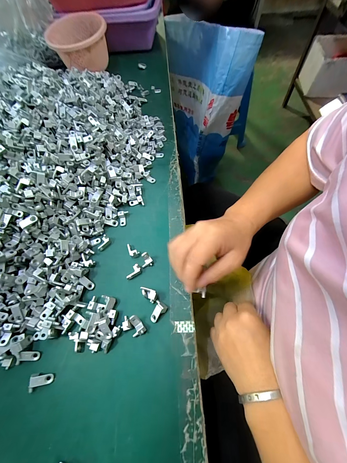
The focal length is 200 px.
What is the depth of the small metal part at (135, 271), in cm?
27.4
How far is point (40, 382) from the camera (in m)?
0.214
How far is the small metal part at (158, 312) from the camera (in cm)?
24.8
